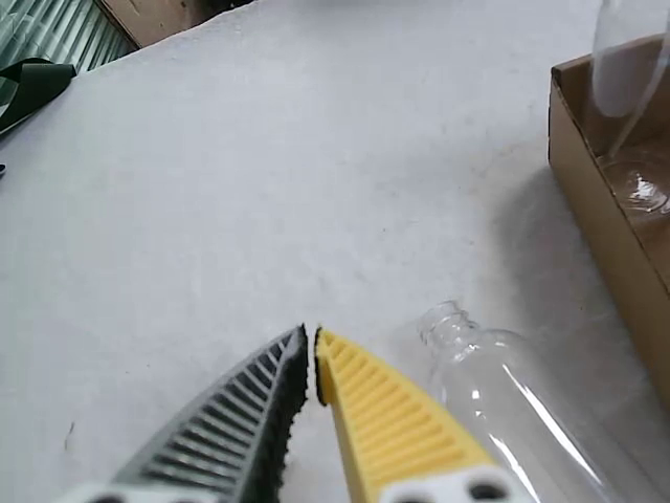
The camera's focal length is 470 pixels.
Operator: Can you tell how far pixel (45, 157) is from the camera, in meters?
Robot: About 0.411 meters.
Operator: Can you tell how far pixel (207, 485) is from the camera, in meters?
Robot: About 0.081 meters.
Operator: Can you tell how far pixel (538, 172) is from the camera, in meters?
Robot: About 0.223 meters.
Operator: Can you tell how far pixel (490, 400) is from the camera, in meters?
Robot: About 0.171 meters.
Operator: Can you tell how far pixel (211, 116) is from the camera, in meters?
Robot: About 0.350 meters.
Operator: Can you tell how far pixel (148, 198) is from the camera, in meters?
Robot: About 0.322 meters.
